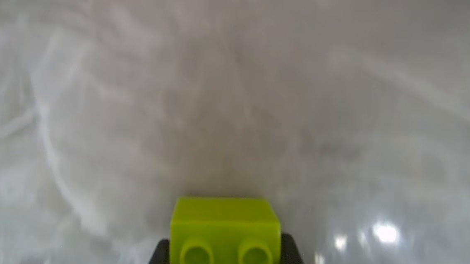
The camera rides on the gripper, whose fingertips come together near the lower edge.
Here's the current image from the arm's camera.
Prompt: From the wrist cam's point of view, where is the lime green brick at (224, 231) relative to the gripper's aim, horizontally and vertically?
Response: Right: 0.2 inches and up: 0.8 inches.

